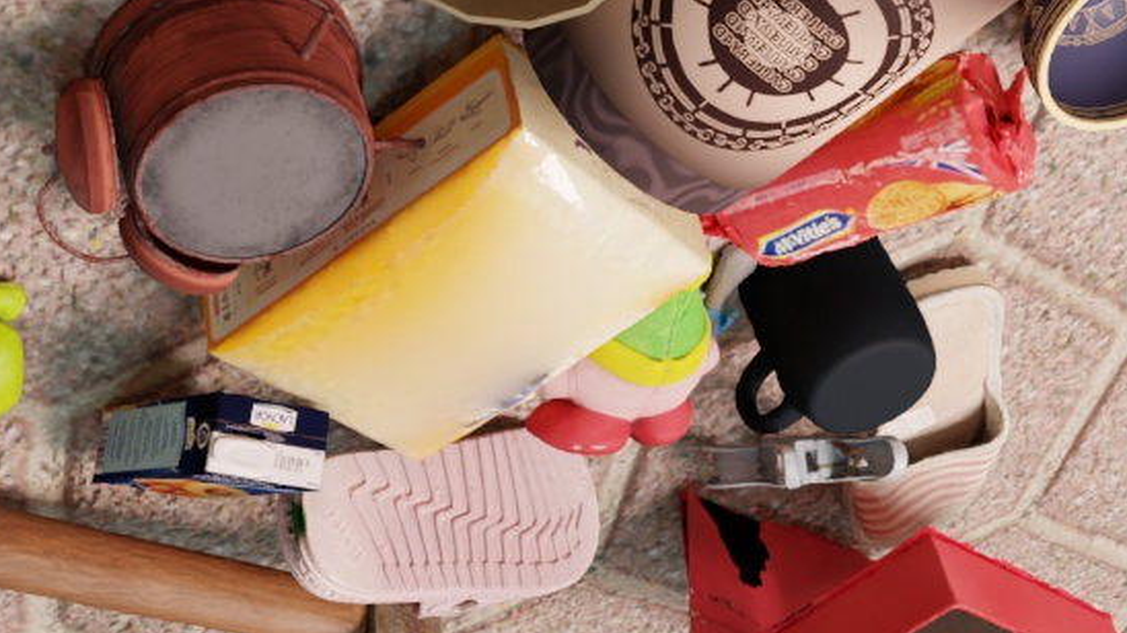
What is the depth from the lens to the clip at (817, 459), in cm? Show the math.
Edges: (708, 466), (909, 456)
True size across the line of sight: about 11.6 cm
Size in the image = sqrt((909 - 708)^2 + (466 - 456)^2) = 201 px
Focal length: about 1890 px
Distance = focal length * true size / size in the image = 1890 * 11.6 / 201 = 109.1 cm
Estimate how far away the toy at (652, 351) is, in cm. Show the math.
Edges: (530, 432), (753, 262)
True size across the line of sight: about 14.8 cm
Size in the image = sqrt((753 - 530)^2 + (432 - 262)^2) = 280 px
Distance = focal length * true size / size in the image = 1890 * 14.8 / 280 = 99.9 cm
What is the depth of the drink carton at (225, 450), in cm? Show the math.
Edges: (102, 443), (327, 443)
True size across the line of sight: about 11.0 cm
Size in the image = 327 - 102 = 225 px
Distance = focal length * true size / size in the image = 1890 * 11.0 / 225 = 92.4 cm
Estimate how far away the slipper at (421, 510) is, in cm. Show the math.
Edges: (283, 551), (600, 504)
True size across the line of sight: about 17.2 cm
Size in the image = sqrt((600 - 283)^2 + (551 - 504)^2) = 320 px
Distance = focal length * true size / size in the image = 1890 * 17.2 / 320 = 101.6 cm
